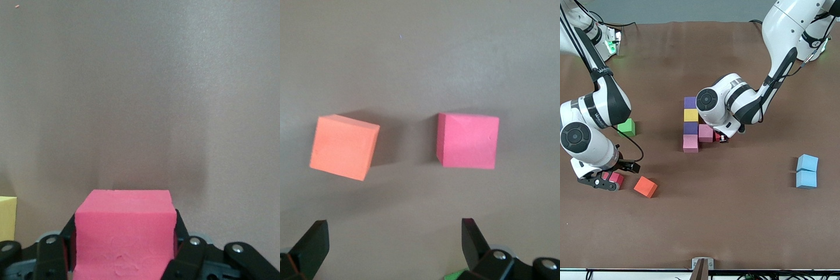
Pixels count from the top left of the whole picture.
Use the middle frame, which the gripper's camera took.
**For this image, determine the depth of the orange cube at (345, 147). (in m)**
0.244 m.

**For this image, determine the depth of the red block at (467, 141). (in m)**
0.253 m.

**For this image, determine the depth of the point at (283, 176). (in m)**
0.304 m.

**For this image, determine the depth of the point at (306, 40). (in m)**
0.280 m.

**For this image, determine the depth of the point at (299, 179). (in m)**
0.306 m.

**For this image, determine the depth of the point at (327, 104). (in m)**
0.293 m.

